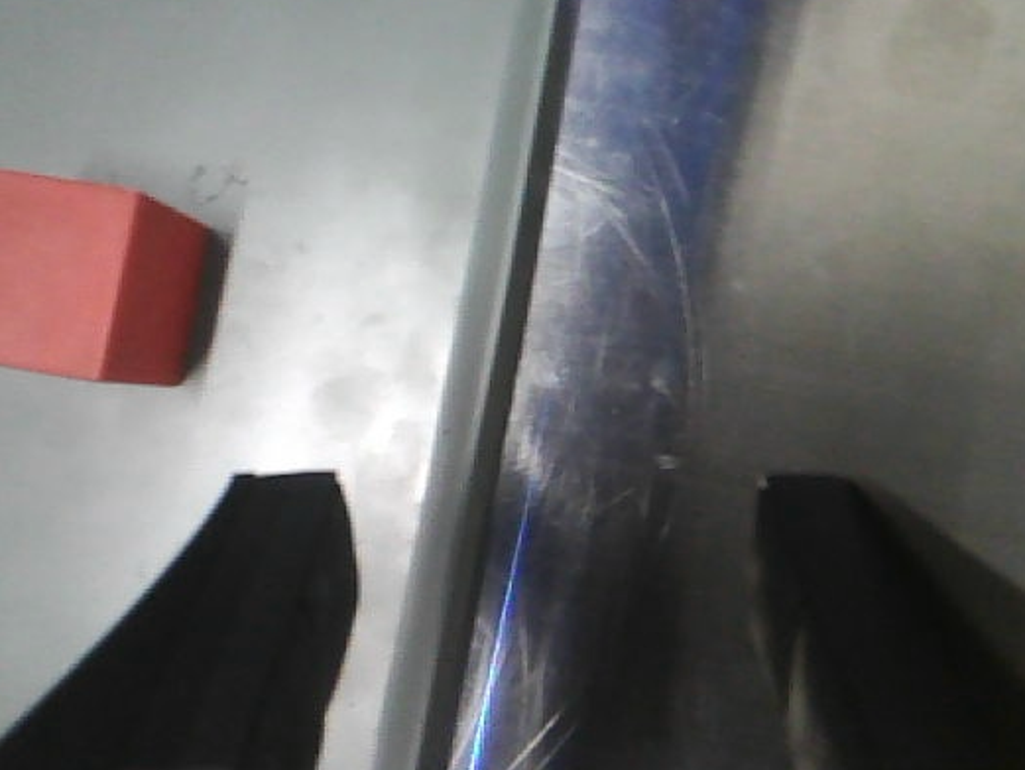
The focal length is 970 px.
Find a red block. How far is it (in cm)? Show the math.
Position in the image: (58, 276)
Endpoints: (47, 371), (78, 182)
Size in pixels = sqrt((78 - 47)^2 + (371 - 182)^2) = 192 px
Actual size ≈ 3.5 cm
Distance from the camera = focal length * actual size / size in pixels = 970 * 3.5 / 192 = 17.7 cm
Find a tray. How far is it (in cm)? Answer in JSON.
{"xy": [286, 40], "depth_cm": 21.8}
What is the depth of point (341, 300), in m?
0.209
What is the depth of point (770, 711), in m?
0.197
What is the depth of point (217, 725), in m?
0.093
